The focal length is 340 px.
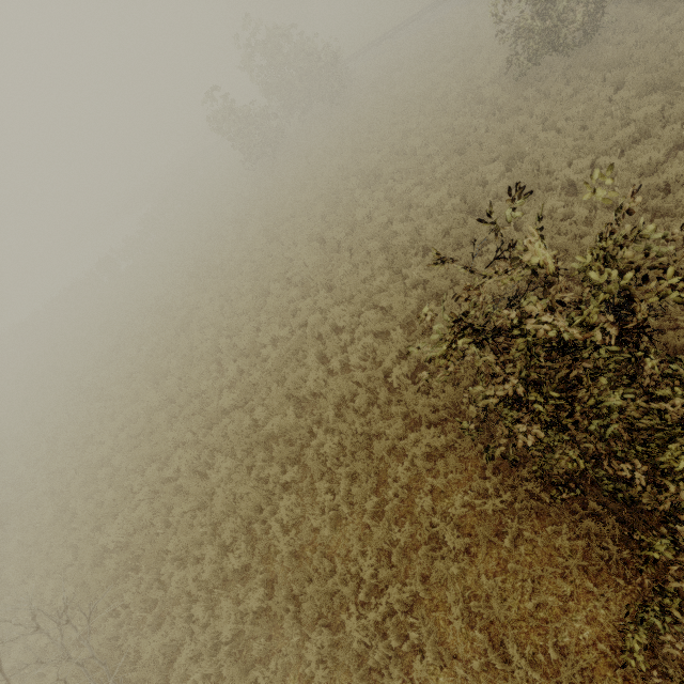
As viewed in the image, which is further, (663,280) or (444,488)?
(444,488)

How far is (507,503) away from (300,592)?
14.6 feet

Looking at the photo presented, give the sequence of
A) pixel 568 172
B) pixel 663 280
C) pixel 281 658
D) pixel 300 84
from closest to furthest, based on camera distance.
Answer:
pixel 663 280 < pixel 281 658 < pixel 568 172 < pixel 300 84

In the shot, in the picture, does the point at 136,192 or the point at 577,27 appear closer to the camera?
the point at 577,27

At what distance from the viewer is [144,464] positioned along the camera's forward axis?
38.6 ft

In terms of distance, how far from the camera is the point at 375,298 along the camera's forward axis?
35.1 ft

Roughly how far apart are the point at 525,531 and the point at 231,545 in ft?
22.0

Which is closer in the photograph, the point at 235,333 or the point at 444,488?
the point at 444,488

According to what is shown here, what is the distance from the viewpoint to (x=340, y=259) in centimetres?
1273

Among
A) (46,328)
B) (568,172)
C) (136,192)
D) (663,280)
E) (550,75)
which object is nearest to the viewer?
(663,280)

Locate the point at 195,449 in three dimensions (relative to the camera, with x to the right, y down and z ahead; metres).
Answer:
(-4.62, 3.38, 10.76)

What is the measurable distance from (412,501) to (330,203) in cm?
1343

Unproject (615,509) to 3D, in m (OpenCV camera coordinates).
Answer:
(4.07, 2.49, 5.10)

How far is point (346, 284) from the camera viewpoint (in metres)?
11.8

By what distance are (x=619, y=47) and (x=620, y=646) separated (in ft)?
56.6

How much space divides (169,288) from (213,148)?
29760 millimetres

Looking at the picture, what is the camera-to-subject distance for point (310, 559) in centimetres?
732

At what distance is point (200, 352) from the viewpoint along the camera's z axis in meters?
13.6

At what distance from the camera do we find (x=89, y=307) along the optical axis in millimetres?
27422

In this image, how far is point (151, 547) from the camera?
9.54 m

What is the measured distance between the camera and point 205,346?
14539mm
